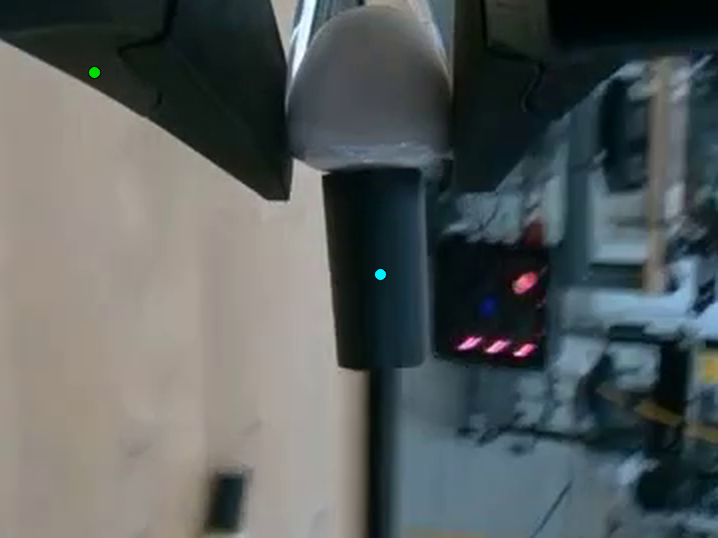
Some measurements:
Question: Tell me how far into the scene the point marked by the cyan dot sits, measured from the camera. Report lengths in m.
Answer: 0.097 metres

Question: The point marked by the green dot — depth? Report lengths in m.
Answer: 0.068 metres

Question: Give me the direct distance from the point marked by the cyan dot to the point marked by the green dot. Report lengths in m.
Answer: 0.046 metres

